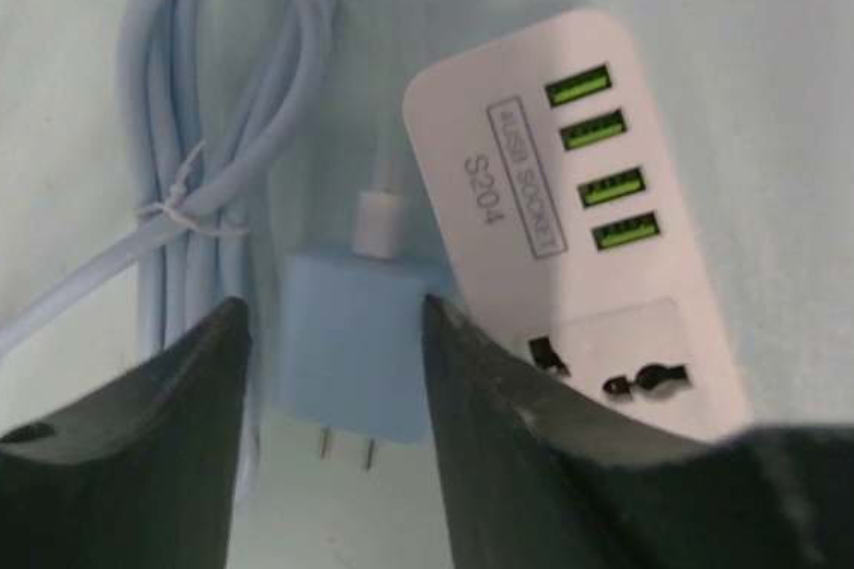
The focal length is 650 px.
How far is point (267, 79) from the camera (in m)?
0.155
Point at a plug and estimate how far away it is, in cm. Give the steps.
Position in the image: (356, 289)
Edges: (342, 430), (385, 191)
Span in pixels = √((385 − 342)² + (430 − 191)²) = 243 px
Physical span ≈ 5.9 cm
Depth = focal length × physical span ÷ span in pixels = 650 × 5.9 ÷ 243 = 15.8 cm
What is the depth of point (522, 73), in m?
0.133
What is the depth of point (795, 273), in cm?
14.8
